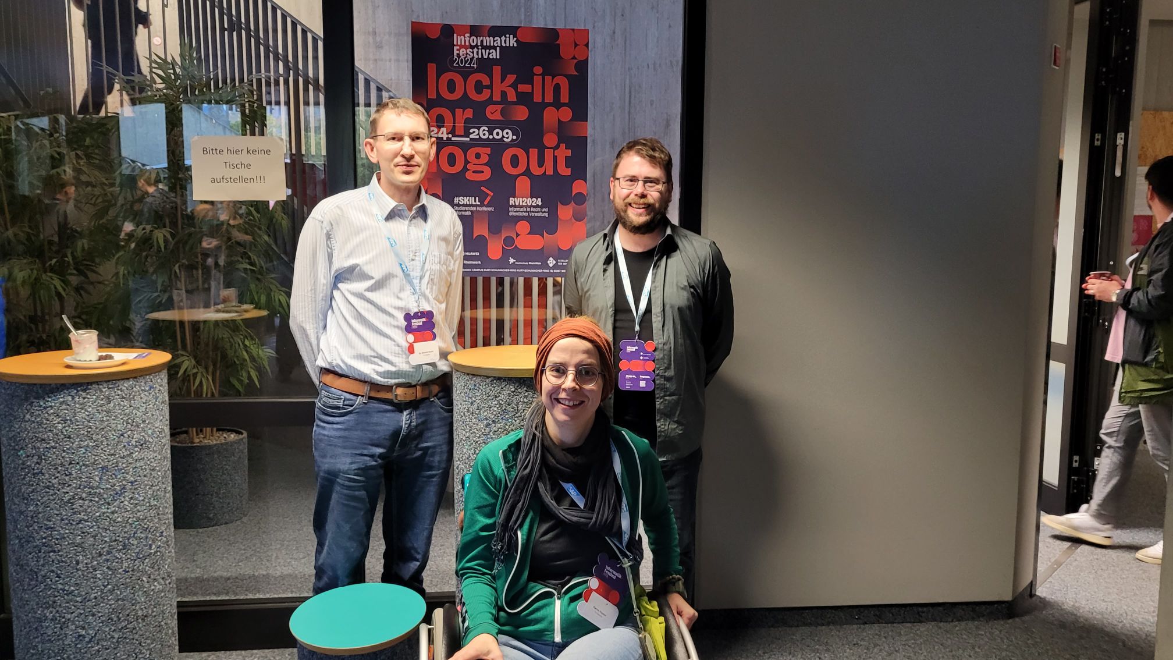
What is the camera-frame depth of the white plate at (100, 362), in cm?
228.3
